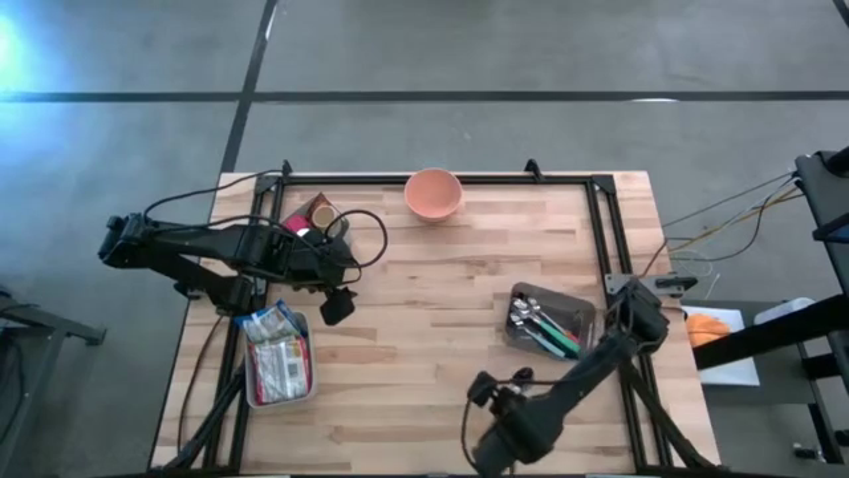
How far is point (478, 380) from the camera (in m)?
0.804
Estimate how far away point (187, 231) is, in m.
0.649
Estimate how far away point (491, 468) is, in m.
0.661
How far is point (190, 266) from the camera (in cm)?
81.3
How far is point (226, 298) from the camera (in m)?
0.885
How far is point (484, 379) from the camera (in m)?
0.803
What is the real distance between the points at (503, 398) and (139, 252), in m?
0.686
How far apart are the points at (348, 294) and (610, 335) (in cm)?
44.3
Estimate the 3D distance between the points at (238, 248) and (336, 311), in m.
0.205
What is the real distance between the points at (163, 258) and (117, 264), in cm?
7.7
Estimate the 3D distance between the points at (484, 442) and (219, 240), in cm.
53.1
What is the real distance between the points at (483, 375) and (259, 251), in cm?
46.5
